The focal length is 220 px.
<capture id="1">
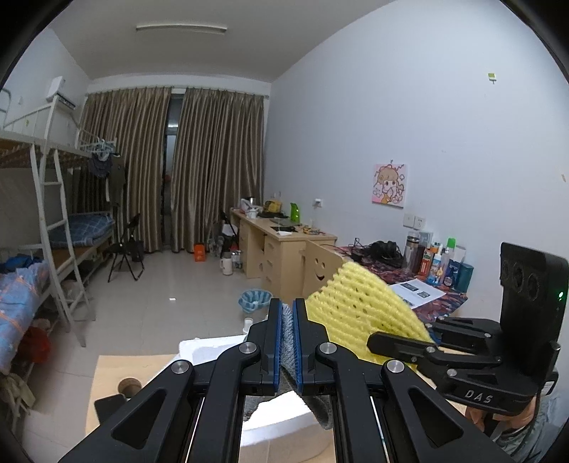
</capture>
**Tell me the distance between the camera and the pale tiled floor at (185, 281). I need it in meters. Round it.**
2.4 metres

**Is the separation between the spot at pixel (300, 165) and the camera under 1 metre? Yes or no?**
no

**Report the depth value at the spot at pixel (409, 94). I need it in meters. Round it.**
1.1 metres

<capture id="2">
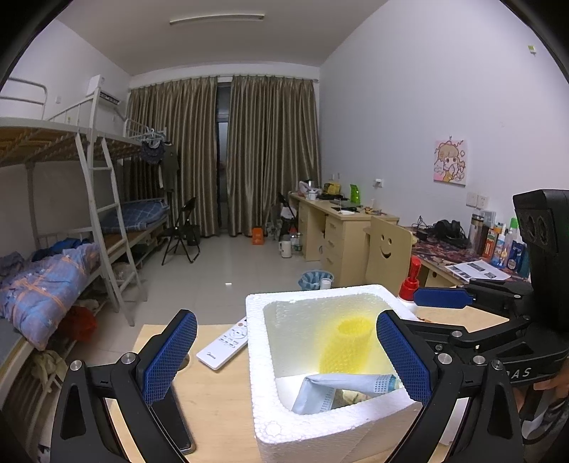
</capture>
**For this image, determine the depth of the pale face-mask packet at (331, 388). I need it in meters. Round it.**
0.2 metres

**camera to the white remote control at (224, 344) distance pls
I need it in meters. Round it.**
0.3 metres

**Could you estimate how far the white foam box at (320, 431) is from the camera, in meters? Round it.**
0.1 metres

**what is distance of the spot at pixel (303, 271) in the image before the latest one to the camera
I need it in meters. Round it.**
1.4 metres

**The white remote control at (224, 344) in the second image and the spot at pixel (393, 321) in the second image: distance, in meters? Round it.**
0.3 metres

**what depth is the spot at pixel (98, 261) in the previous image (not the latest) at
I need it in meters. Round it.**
2.1 metres

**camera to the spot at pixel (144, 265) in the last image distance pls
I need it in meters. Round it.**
2.3 metres

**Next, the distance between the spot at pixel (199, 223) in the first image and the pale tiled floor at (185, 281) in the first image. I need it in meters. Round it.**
1.2 metres

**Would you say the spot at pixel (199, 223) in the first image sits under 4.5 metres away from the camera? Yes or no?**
yes

